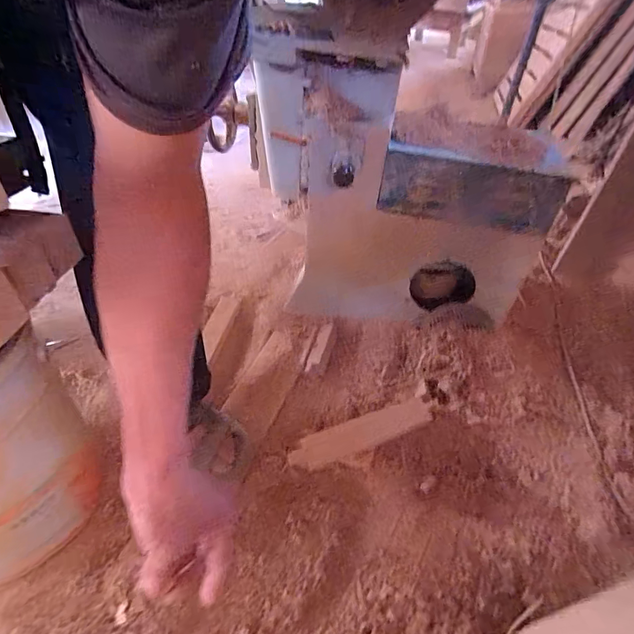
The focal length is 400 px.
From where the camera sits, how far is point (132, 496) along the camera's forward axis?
1.112 ft

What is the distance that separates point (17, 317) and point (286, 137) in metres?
0.592

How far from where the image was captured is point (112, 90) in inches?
9.14

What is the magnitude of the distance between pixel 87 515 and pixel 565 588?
2.550 ft

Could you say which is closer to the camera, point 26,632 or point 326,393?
point 26,632

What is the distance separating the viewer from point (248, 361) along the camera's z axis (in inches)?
37.43

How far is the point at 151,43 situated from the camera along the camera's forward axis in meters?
0.212

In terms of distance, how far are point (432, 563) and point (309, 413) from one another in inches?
13.12

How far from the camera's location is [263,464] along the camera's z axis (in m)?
0.753

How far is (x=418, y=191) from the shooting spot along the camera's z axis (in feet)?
2.637

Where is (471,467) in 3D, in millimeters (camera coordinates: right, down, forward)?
(300, 293, 760)

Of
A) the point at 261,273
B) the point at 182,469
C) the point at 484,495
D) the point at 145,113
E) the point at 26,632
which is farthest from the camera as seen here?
the point at 261,273

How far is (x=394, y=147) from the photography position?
0.826 meters

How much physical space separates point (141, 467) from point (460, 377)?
690 mm

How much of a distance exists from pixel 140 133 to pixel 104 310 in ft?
0.467

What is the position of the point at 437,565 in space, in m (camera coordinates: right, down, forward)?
(0.194, 0.401, 0.632)

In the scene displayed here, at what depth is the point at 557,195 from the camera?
30.38 inches

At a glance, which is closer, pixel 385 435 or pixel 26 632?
pixel 26 632

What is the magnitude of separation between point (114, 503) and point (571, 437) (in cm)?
88.2

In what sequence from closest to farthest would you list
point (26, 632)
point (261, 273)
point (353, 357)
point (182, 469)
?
1. point (182, 469)
2. point (26, 632)
3. point (353, 357)
4. point (261, 273)

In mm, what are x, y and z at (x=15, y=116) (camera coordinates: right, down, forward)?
(-335, -223, 450)

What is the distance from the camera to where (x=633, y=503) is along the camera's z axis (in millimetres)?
683

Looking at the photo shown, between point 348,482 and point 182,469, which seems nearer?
point 182,469
